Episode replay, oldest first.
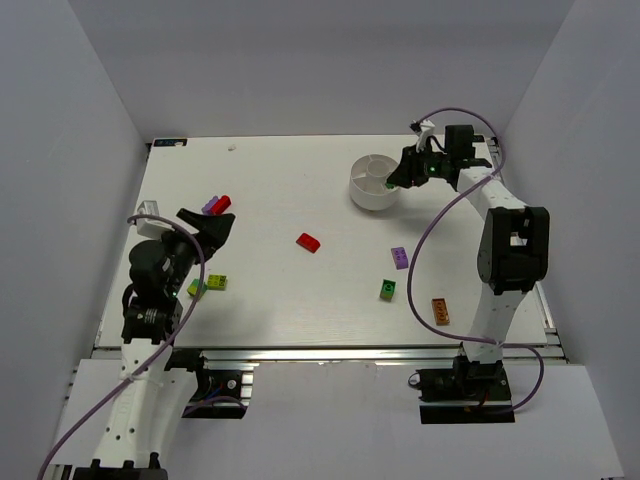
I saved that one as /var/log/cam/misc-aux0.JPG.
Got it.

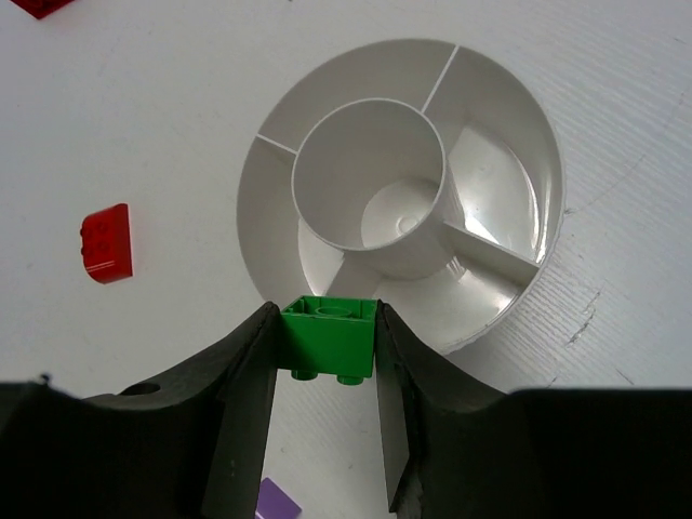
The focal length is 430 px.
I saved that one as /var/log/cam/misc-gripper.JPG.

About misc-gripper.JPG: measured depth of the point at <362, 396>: 27.1 centimetres
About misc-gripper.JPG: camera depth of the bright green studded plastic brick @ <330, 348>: 13.5 centimetres
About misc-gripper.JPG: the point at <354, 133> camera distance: 18.7 centimetres
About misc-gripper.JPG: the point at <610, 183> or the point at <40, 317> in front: the point at <610, 183>
